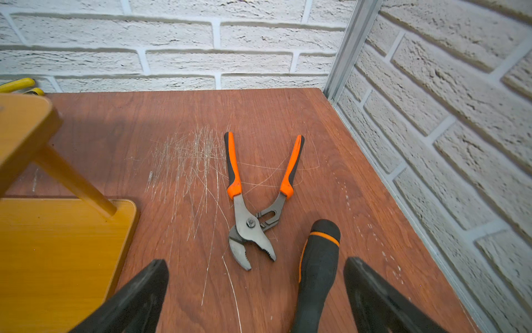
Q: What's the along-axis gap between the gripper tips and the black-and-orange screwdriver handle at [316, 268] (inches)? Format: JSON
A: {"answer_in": 2.3}
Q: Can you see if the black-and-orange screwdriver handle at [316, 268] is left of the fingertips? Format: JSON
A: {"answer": false}
